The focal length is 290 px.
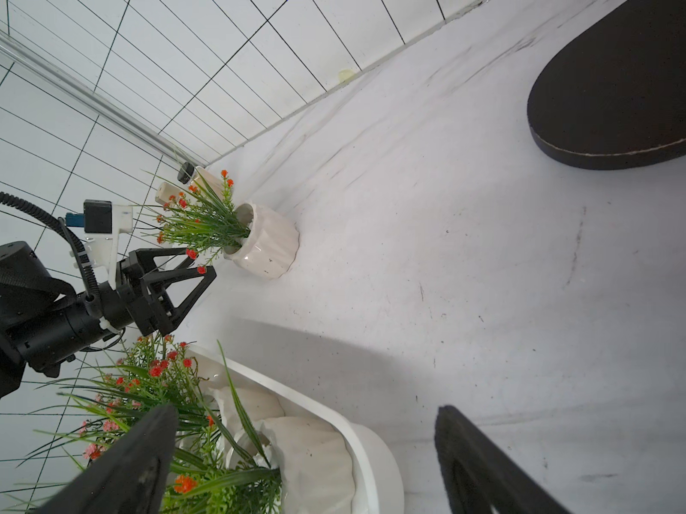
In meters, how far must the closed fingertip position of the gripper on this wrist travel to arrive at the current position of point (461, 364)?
0.184

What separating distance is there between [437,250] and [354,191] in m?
0.146

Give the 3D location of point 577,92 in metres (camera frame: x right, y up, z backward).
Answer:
(0.176, 0.117, -0.246)

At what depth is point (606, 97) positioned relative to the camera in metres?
0.233

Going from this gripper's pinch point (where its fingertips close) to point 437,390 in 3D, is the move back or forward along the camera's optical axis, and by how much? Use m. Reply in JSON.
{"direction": "forward", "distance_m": 0.151}

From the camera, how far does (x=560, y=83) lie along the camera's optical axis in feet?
0.843

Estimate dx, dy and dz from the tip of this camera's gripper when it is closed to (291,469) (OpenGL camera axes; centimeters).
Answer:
(-2.6, -9.3, -11.1)

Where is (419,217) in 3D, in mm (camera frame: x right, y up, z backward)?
(77, 38, -314)

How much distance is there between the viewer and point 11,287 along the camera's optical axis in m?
0.232

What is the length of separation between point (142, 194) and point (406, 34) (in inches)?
29.16

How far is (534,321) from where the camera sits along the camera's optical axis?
226 mm

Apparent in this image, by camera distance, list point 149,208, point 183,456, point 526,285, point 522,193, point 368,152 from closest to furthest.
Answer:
point 183,456 → point 526,285 → point 522,193 → point 368,152 → point 149,208

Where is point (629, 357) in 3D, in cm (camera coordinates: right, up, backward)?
(16.6, -5.5, -19.4)

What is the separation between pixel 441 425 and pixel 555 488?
0.152 meters

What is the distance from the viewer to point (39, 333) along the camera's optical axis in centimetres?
26.2

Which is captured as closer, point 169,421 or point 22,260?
point 169,421

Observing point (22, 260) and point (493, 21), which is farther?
point (493, 21)

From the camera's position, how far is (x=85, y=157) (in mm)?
642

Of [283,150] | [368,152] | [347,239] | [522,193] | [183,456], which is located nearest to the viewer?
[183,456]

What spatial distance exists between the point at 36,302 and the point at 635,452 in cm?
47.4

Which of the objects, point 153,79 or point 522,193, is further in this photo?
point 153,79

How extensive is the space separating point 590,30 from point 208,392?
45.6 cm

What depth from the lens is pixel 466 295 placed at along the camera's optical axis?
0.260 m

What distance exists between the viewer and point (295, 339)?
1.174 ft

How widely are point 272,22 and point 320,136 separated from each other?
0.176m

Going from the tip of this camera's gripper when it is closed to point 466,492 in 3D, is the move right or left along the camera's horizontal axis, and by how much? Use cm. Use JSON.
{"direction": "right", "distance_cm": 4.7}

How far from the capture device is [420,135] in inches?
13.90
